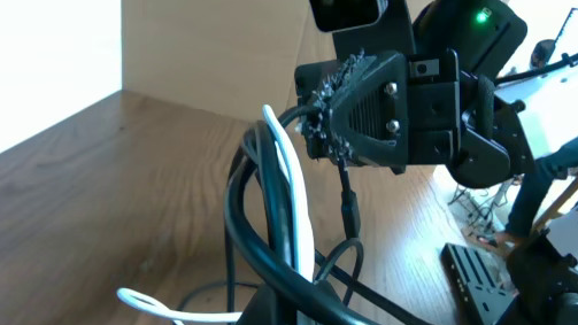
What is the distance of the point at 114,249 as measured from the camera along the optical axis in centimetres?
47.4

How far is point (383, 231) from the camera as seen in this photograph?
2.125ft

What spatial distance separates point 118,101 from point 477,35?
81.3cm

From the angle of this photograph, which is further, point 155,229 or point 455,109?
point 155,229

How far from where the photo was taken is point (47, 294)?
1.301 ft

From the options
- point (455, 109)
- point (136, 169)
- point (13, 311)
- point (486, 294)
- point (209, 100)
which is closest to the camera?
point (455, 109)

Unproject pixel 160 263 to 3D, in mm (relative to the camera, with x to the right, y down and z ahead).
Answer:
(-161, 127, 469)

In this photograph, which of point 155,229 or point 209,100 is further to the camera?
point 209,100

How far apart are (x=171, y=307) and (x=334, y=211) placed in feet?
1.104

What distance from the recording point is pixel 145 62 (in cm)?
89.9

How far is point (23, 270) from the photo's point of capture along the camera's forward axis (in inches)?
16.43

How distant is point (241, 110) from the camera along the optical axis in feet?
3.050

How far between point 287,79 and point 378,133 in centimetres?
70.2

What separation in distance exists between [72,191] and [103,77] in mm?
387

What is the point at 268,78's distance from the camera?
0.886 meters

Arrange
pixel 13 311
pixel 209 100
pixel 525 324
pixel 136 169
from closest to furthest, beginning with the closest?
1. pixel 13 311
2. pixel 525 324
3. pixel 136 169
4. pixel 209 100

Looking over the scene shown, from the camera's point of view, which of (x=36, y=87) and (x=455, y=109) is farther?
(x=36, y=87)

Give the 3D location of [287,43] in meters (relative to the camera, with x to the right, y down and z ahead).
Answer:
(-0.002, -0.268, 0.844)

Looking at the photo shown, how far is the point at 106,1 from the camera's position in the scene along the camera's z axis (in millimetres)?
786

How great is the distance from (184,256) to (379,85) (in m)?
0.382

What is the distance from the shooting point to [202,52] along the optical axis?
2.862ft

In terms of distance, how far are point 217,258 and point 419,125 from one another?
0.361m

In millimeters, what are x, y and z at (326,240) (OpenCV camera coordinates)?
(60, 123, 588)
